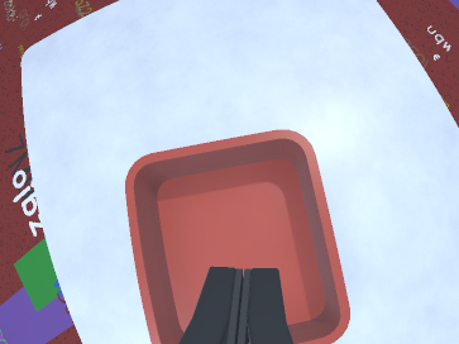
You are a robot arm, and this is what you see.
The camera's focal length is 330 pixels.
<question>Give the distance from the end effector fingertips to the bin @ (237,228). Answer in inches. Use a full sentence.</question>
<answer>The gap between the jaw tips and the bin @ (237,228) is about 6.6 inches.</answer>
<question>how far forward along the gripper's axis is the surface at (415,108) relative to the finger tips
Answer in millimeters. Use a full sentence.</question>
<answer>Depth-wise, along the approach, the surface at (415,108) lies in front of the fingers by 224 millimeters.</answer>
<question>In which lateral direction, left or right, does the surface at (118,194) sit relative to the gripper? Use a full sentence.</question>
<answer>To bring the tool in line with the surface at (118,194), nudge it left.</answer>
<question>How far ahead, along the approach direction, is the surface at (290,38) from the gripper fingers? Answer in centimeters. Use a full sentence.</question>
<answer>Along where the gripper points, the separation between its tips and the surface at (290,38) is 26.9 centimeters.</answer>
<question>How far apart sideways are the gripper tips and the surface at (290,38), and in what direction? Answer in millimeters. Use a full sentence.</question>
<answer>Laterally, the surface at (290,38) lies away from the gripper tips by 25 millimeters right.</answer>
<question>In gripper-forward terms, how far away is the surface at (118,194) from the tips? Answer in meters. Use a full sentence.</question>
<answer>The axial distance from the jaws to the surface at (118,194) is 0.156 meters.</answer>
